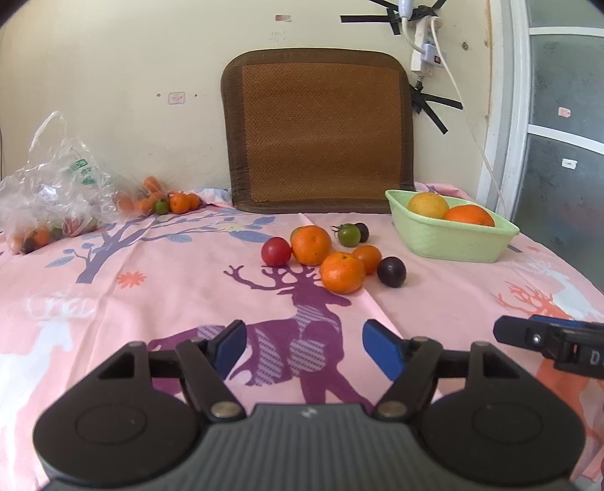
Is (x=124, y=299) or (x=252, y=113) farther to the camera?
(x=252, y=113)

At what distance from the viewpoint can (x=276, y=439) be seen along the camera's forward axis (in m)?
0.049

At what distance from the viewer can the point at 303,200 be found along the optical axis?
51.0cm

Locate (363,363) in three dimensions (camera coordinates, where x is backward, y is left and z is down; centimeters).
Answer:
(-17.6, -3.7, 6.9)

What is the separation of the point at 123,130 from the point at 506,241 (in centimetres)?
68.6

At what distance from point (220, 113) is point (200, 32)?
7.36 inches

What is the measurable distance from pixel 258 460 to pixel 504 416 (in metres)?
0.057

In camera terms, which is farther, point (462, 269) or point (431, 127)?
point (431, 127)

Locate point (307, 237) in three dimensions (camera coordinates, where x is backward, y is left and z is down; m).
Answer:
(-0.280, 0.001, -0.022)

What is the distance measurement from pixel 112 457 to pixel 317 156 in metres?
0.556

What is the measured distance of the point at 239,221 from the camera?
16.46 inches

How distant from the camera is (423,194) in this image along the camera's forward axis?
1.209ft

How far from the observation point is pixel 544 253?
1.237 feet

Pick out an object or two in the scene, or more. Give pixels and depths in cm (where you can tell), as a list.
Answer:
- pink deer-print tablecloth (170,287): 23.7 cm
- clear plastic bag (53,189)
- woven brown mat (321,128): 51.1 cm
- red tomato (276,251): 27.8 cm
- green tomato (348,235): 33.6 cm
- dark plum (391,272): 25.5 cm

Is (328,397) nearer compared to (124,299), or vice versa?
(328,397)

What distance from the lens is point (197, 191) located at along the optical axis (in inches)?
20.01

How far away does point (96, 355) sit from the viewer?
15.1cm

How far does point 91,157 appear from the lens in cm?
35.7
